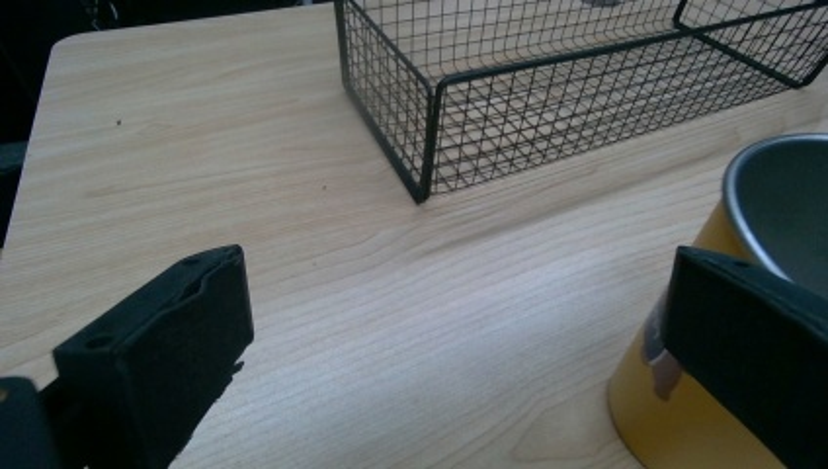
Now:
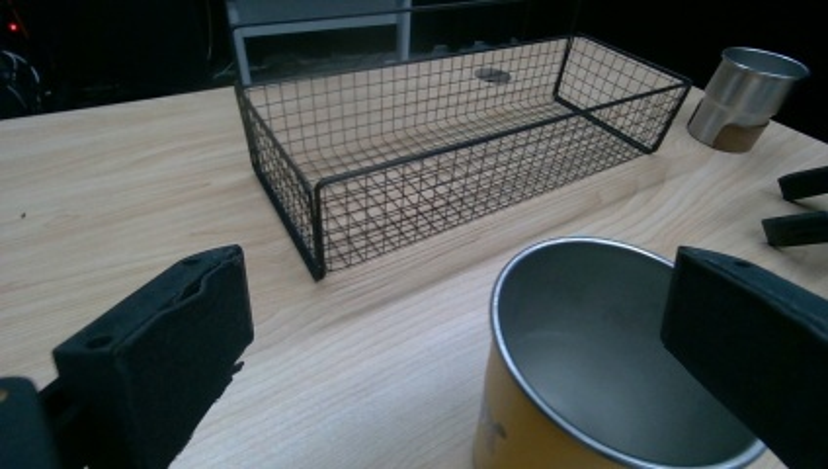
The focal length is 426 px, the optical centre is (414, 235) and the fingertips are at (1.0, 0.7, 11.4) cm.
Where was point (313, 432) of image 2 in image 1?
[425, 361]
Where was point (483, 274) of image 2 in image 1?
[604, 209]
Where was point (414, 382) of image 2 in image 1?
[535, 318]
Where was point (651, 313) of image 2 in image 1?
out of view
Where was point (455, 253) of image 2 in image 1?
[570, 184]
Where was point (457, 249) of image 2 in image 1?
[572, 180]
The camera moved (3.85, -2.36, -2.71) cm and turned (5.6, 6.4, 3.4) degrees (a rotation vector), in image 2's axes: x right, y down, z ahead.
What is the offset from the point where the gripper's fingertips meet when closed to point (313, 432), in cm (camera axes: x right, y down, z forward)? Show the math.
Same point in image 1: (425, 361)
Lens distortion: small
With the camera's turn undone = (425, 361) rotated by (-5.6, -6.4, -3.4) degrees = (386, 409)
Shift in x = 386 - 313 = 73 px
Pixels from centre = 386 - 414 = -28 px
Depth = (focal length × move right - pixels from centre × move ahead) / shift = (426 × 3.85 - (-28) × (-2.71)) / 73 = (1640.1 - 75.88) / 73 = 1564.22 / 73 = 21.4 cm
Right of the camera = (x - centre x) × depth / focal length = (313 - 414) × 21.4 / 426 = -5.1 cm
Down from the camera = (y - centre y) × depth / focal length = (432 - 235) × 21.4 / 426 = 9.9 cm
Offset = (right, down, depth) - fingertips = (-5.1, 9.9, 21.4) - (1.0, 0.7, 11.4) = (-6.1, 9.2, 10.0) cm
Between the fingers? no
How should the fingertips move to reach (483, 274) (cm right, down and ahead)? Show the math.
Same point in image 1: (604, 209)
Lens distortion: small
With the camera's turn undone = (604, 209) rotated by (-5.6, -6.4, -3.4) degrees = (549, 242)
Shift in x = 549 - 483 = 66 px
Pixels from centre = 549 - 414 = 135 px
Depth = (focal length × move right - pixels from centre × move ahead) / shift = (426 × 3.85 - 135 × (-2.71)) / 66 = (1640.1 - (-365.85)) / 66 = 2005.95 / 66 = 30.4 cm
Right of the camera = (x - centre x) × depth / focal length = (483 - 414) × 30.4 / 426 = 4.9 cm
Down from the camera = (y - centre y) × depth / focal length = (274 - 235) × 30.4 / 426 = 2.8 cm
Offset = (right, down, depth) - fingertips = (4.9, 2.8, 30.4) - (1.0, 0.7, 11.4) = (3.9, 2.1, 19.0) cm
Between the fingers? no
